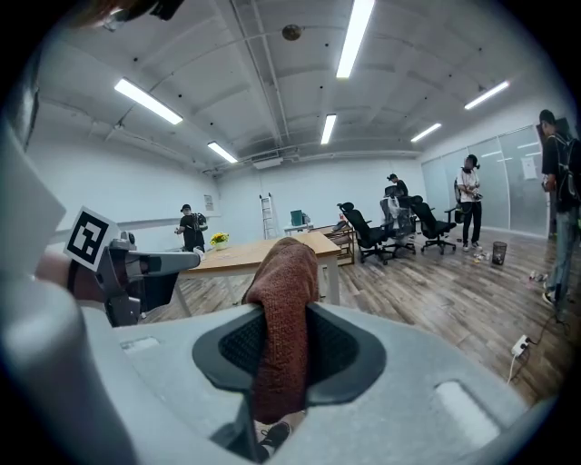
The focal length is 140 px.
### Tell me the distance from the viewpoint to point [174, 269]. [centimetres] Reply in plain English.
The estimated depth of point [174, 269] from the camera is 15.4 centimetres.

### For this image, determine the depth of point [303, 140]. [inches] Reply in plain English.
The z-distance from the camera to point [303, 140] is 163.4 inches.

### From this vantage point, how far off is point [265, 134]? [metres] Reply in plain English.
From where the picture was taken, point [265, 134] is about 3.421 metres away.

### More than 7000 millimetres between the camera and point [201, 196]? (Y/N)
N

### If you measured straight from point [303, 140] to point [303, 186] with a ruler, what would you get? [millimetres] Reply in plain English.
Point [303, 186] lies at a distance from point [303, 140] of about 1626 millimetres.

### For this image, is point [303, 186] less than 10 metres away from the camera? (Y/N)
Y

